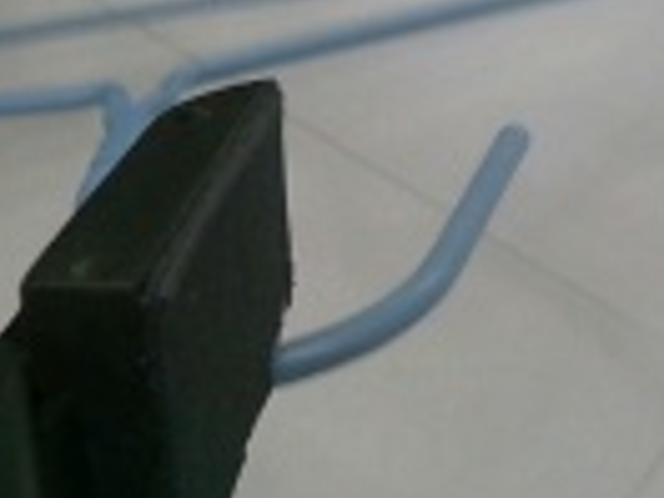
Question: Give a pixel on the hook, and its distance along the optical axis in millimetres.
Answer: (450, 264), 239 millimeters

